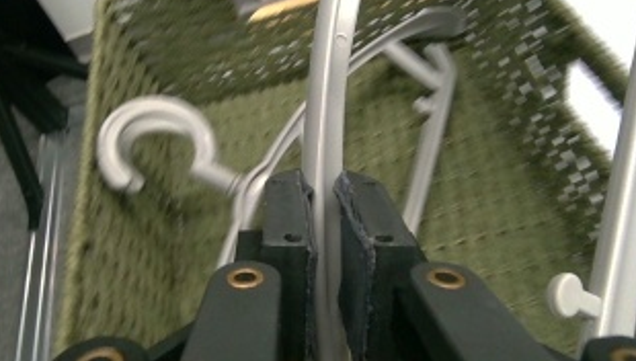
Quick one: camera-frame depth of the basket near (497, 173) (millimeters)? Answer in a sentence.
From the viewpoint of this photo, the basket near (497, 173) is 309 mm away.
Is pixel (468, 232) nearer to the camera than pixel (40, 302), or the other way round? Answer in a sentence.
Of pixel (40, 302) and pixel (468, 232), the shallower in depth is pixel (468, 232).
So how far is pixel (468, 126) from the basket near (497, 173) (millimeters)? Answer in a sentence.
distance from pixel (468, 126) to the basket near (497, 173) is roughly 43 mm
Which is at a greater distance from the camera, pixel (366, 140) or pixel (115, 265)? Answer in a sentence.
Between pixel (366, 140) and pixel (115, 265), the greater distance from the camera belongs to pixel (366, 140).
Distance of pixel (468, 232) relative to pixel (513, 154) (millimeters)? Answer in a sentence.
Taking depth into account, pixel (513, 154) and pixel (468, 232) are 67 mm apart.
